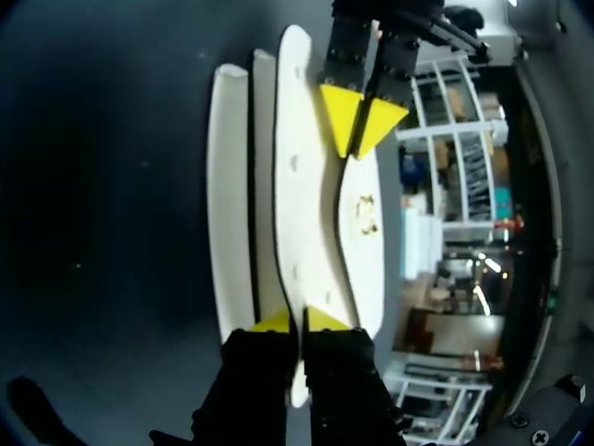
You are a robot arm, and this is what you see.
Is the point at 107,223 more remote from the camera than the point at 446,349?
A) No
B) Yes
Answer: A)
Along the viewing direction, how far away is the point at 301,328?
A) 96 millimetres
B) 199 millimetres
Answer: A)
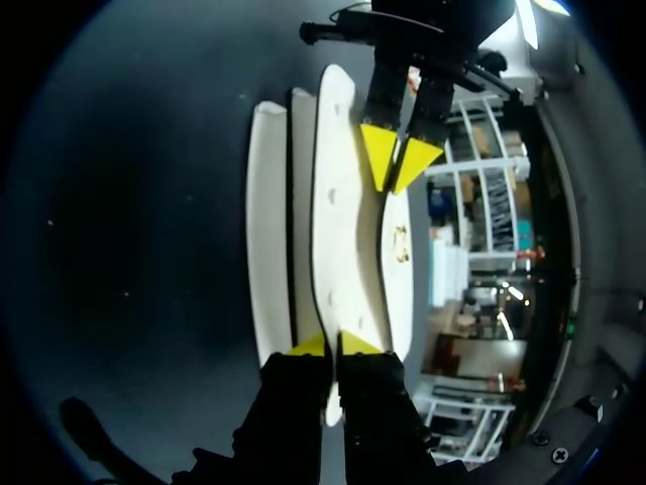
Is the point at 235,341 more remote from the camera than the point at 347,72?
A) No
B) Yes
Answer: A)
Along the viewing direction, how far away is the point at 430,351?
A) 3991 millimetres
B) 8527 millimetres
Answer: A)
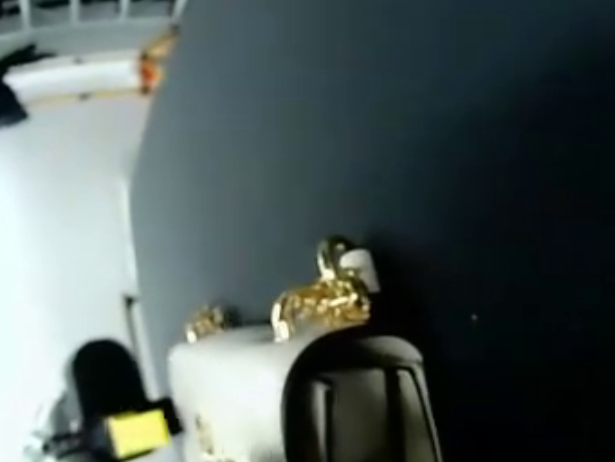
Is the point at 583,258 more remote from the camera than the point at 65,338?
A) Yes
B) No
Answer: B)
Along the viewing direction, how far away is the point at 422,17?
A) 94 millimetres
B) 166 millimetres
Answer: A)
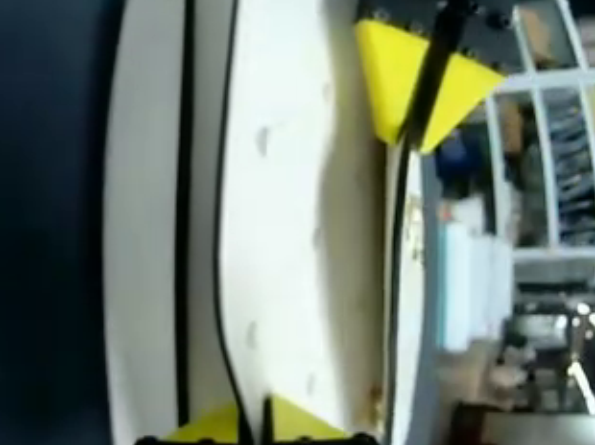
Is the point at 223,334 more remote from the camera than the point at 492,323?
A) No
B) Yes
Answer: A)
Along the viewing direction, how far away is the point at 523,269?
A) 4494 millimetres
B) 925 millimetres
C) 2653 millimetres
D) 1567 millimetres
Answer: C)
